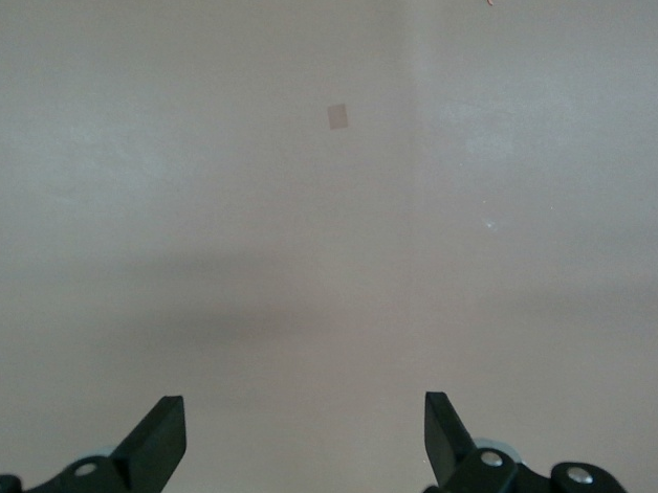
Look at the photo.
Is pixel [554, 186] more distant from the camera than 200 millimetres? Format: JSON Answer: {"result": true}
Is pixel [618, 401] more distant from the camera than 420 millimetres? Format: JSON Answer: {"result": true}
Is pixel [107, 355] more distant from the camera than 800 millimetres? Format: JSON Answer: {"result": false}
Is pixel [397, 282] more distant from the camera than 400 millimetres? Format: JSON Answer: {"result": true}
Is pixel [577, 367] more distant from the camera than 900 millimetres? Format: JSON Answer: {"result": false}
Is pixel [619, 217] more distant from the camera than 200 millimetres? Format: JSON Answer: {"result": true}
